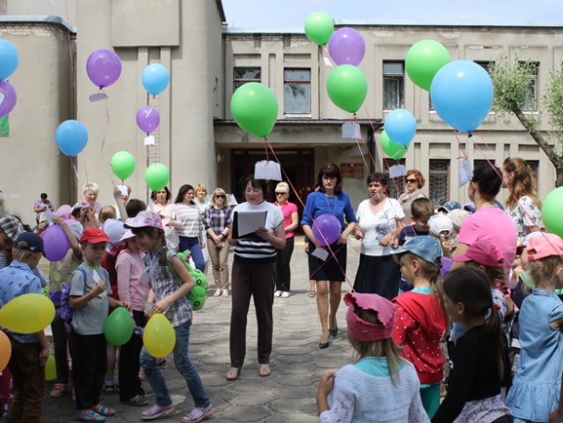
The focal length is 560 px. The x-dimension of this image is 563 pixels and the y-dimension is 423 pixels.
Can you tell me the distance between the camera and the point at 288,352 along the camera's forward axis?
20.8ft

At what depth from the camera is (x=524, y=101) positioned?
20499mm

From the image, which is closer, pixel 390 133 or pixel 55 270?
pixel 55 270

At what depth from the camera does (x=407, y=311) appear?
3068 mm

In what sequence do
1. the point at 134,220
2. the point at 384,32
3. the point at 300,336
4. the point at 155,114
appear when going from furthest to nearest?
the point at 384,32 → the point at 155,114 → the point at 300,336 → the point at 134,220

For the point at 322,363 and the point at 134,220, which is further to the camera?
the point at 322,363

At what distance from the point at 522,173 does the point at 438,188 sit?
703 inches

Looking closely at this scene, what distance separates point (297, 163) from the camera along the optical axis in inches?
872

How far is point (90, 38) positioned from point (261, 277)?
15560 mm

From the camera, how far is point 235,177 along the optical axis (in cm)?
2231

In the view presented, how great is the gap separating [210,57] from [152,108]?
9.17 metres

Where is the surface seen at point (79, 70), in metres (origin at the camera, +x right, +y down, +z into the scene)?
(-6.71, -4.68, 18.60)

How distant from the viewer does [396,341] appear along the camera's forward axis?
306 centimetres

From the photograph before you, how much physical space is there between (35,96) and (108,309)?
16.7 meters

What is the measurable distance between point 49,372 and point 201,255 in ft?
15.4

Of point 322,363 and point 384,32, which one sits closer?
point 322,363

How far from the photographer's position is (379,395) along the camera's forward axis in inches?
91.5

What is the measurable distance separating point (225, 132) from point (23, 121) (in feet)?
22.5

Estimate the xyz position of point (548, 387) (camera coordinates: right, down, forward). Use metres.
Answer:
(1.41, 0.93, 2.97)

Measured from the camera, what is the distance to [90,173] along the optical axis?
18068 mm

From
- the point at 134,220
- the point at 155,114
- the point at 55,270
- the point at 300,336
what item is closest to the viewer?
the point at 134,220

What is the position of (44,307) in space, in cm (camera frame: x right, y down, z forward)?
(-155, 63, 367)

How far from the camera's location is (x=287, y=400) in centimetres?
484
